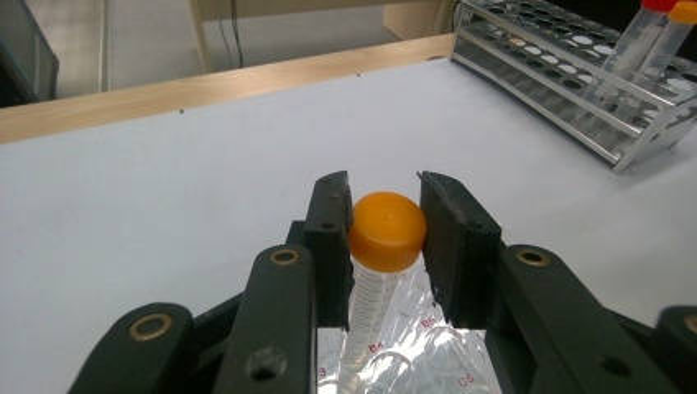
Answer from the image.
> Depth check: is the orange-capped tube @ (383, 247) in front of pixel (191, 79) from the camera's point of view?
yes
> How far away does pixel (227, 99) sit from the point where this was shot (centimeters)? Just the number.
40.8
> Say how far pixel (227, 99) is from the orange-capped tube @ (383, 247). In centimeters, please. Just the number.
37.4
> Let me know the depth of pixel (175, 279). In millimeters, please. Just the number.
227
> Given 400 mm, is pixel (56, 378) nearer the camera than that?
yes
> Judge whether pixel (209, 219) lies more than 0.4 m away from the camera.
no
